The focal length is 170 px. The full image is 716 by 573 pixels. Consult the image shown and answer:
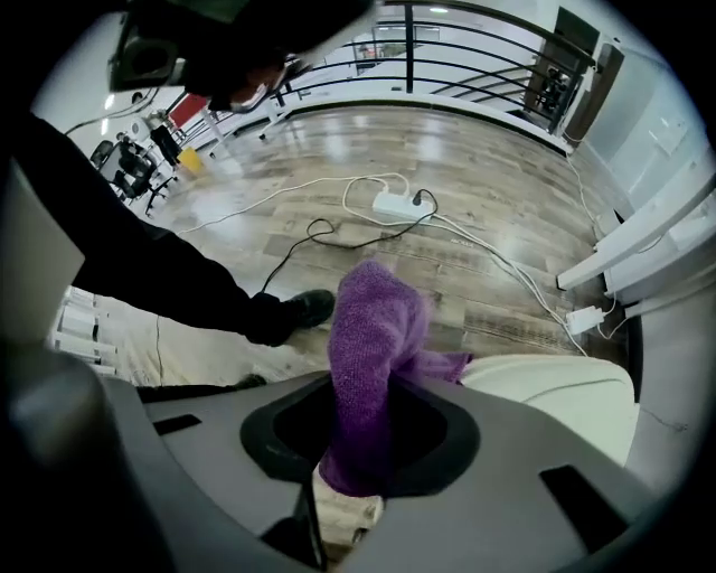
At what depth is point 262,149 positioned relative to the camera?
3.416 ft

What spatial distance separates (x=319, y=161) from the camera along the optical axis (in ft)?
2.664

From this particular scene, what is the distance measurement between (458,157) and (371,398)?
44.42 inches

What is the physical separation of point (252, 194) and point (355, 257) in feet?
2.583

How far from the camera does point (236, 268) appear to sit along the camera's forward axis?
628 millimetres

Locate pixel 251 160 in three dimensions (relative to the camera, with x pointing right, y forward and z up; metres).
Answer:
(-0.858, 0.995, 0.997)

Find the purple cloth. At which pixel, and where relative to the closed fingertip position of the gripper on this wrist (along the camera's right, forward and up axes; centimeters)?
(375, 335), offset (1.5, -1.8, 2.7)

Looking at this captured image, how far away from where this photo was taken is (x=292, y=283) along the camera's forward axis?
22.23 inches

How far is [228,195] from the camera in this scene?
0.858m

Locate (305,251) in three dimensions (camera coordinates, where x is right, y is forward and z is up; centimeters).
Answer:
(-20.4, 60.4, 13.6)

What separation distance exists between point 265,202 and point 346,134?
72.5 cm

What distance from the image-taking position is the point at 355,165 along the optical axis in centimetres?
75.3

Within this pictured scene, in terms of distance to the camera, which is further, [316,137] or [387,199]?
[316,137]

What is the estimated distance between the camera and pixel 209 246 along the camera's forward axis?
2.339 feet

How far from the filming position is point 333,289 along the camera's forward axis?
0.538 m

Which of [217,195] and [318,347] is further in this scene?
[217,195]

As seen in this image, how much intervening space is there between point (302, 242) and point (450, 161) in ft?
2.784

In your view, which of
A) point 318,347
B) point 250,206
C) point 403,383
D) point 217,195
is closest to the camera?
point 403,383
